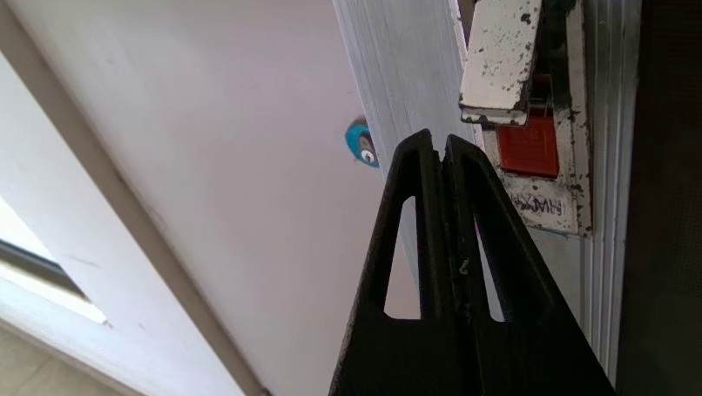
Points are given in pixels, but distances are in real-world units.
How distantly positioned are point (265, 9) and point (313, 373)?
2.396 ft

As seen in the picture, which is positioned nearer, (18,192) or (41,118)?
(41,118)

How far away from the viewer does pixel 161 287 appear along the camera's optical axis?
3.380 feet

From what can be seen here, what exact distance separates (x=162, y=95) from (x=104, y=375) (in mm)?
1614

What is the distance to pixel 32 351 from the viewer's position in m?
2.196

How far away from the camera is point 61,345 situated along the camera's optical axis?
2.049 meters

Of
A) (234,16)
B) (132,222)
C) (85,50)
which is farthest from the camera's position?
(132,222)

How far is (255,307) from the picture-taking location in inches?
37.73

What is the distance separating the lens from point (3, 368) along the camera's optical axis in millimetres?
2174

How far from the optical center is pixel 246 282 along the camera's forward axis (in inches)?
35.46

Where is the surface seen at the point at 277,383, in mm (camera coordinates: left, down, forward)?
(147, 373, 1174)

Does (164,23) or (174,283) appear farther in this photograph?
(174,283)

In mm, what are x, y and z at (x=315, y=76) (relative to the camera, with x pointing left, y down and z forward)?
(31, -107, 494)

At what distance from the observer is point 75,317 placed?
1600 mm

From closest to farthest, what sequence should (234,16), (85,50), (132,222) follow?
(234,16) < (85,50) < (132,222)

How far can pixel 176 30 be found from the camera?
556 mm

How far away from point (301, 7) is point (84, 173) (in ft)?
1.834

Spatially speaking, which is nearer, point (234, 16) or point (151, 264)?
point (234, 16)

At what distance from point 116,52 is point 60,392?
179.4 cm

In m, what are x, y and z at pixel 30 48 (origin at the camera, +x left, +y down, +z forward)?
(0.413, -0.194, 0.746)

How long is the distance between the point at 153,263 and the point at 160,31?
1.682ft

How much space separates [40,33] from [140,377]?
1.244 meters

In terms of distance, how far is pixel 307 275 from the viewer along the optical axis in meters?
0.774
